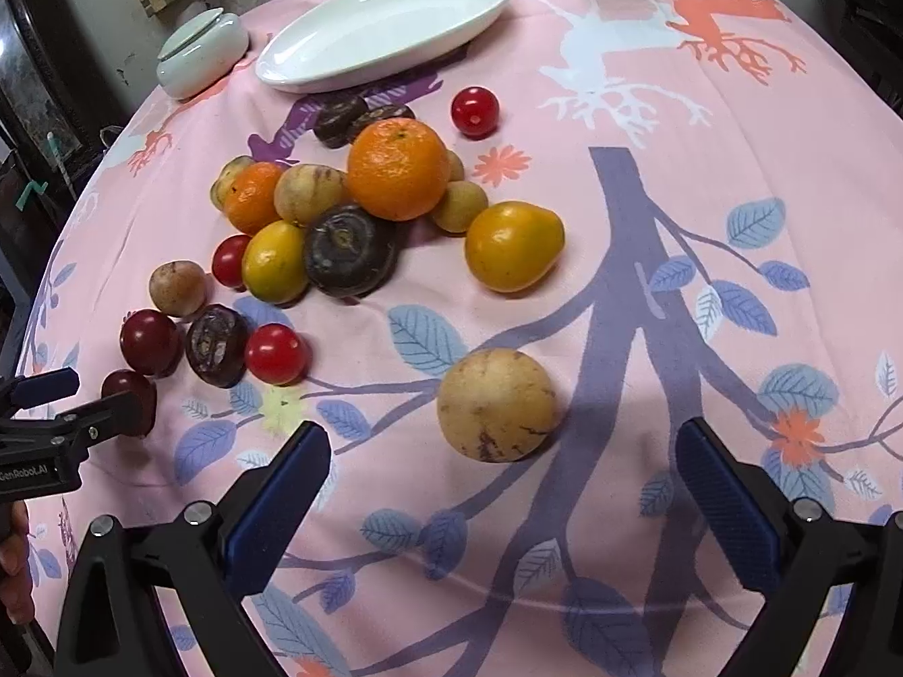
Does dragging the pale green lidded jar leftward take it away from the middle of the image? yes
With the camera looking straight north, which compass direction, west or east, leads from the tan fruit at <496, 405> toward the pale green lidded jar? west
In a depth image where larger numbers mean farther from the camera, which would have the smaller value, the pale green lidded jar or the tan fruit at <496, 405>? the tan fruit
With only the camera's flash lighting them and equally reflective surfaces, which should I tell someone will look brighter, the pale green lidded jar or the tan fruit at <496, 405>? the tan fruit
